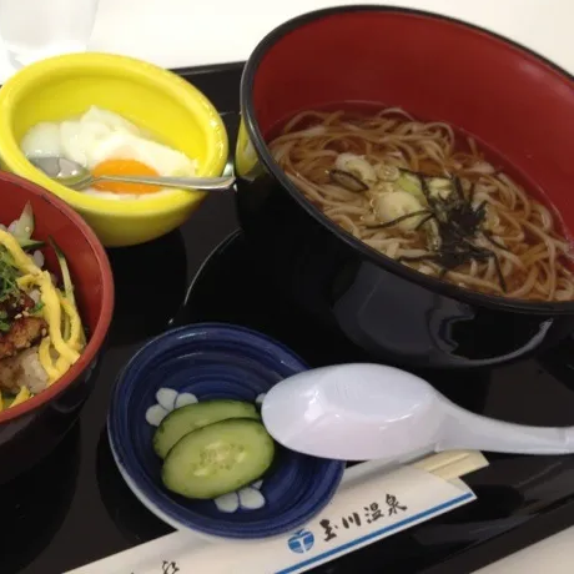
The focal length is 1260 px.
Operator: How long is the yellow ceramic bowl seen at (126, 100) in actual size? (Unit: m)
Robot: I'd put the yellow ceramic bowl seen at (126, 100) at 0.108m.
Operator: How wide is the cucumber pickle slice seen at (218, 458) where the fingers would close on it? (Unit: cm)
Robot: About 2.7cm across.
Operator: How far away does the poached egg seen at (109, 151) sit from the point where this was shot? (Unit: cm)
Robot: Looks like 57.9cm.
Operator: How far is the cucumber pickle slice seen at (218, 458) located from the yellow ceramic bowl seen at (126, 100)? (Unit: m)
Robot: It comes to 0.201m.
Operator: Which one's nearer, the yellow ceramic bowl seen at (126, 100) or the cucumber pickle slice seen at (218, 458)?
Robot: The cucumber pickle slice is closer to the camera.
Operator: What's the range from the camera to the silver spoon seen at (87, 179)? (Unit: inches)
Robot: It's 22.4in away.
